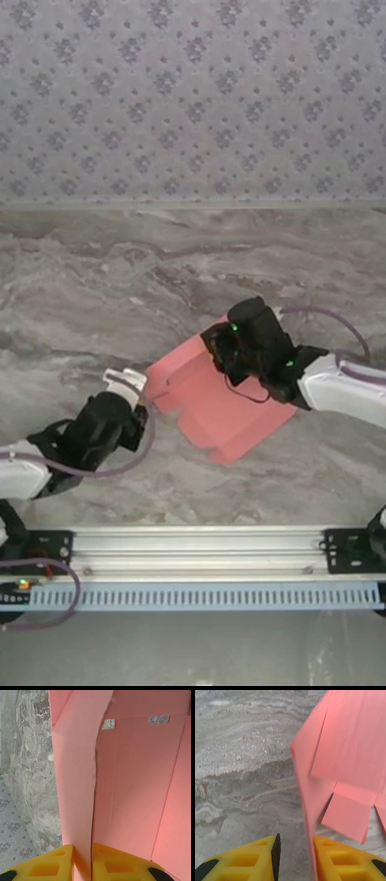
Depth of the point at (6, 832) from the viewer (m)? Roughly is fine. 0.63 m
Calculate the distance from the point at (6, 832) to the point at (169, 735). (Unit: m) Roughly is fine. 0.68 m
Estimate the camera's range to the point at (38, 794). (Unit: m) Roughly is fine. 0.40 m
